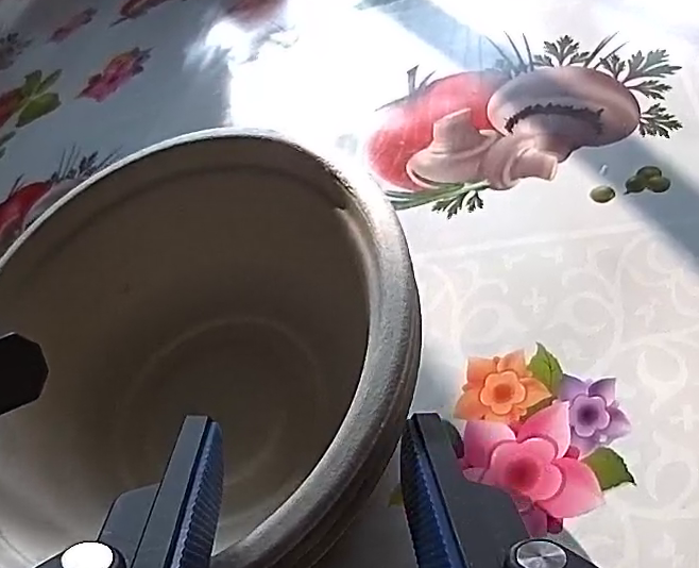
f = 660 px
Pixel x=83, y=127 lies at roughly 36 cm from the camera.
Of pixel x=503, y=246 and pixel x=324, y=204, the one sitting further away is pixel x=503, y=246.
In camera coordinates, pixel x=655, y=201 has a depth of 18 cm.
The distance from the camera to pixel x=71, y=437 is 17 cm.
